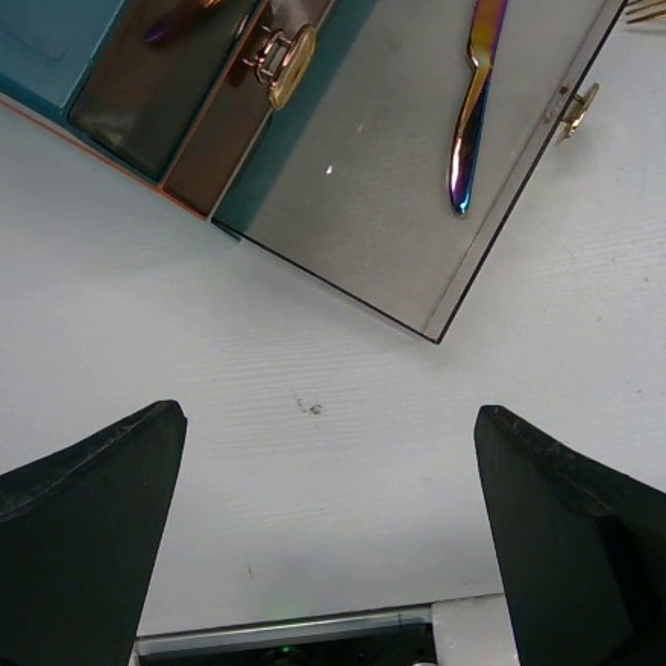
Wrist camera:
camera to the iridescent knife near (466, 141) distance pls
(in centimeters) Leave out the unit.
38.4
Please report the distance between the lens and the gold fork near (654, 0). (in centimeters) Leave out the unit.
38.3
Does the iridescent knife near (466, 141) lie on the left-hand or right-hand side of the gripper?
right
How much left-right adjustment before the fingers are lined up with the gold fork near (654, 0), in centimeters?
right by 20.2
